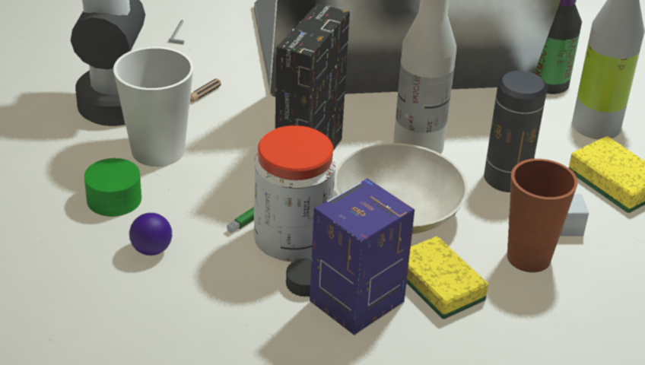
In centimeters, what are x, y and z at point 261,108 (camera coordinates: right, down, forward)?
(-7.5, -9.1, 145.9)

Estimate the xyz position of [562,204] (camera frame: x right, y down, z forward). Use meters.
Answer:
(0.237, 0.022, 1.180)

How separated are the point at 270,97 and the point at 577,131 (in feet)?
1.24

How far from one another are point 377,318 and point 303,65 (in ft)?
0.90

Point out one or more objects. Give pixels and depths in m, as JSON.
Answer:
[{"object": "sponge", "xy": [611, 172], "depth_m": 1.338}, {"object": "bowl", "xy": [408, 179], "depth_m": 1.343}]

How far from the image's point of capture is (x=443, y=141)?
1389mm

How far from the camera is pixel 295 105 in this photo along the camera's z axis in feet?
4.18

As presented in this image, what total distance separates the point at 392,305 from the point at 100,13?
47.1cm

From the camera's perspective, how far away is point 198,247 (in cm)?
125.3

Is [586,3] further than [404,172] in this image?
Yes

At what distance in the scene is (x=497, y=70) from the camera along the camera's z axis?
1485 mm

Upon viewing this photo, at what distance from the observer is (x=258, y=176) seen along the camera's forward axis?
3.903ft

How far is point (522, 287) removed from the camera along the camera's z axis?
122.4cm

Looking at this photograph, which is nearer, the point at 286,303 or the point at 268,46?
the point at 286,303

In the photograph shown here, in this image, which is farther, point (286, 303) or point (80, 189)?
point (80, 189)

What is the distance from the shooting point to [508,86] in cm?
127.5

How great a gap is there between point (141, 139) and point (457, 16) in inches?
15.42

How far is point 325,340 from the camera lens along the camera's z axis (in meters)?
1.15
